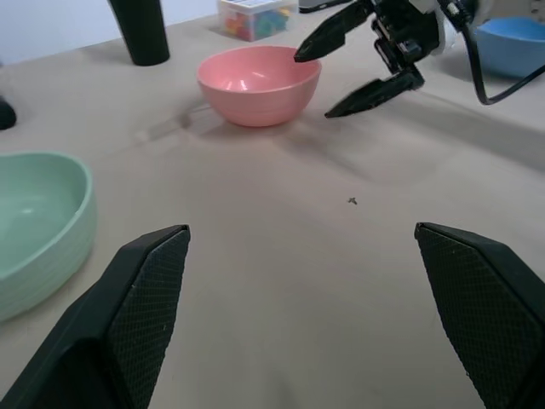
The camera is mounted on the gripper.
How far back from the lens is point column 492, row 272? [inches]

2.7

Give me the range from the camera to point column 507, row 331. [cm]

6.3

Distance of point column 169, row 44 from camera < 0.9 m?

yes

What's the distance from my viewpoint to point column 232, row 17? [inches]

24.0

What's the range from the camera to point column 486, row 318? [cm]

6.9

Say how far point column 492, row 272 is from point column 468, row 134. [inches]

12.6

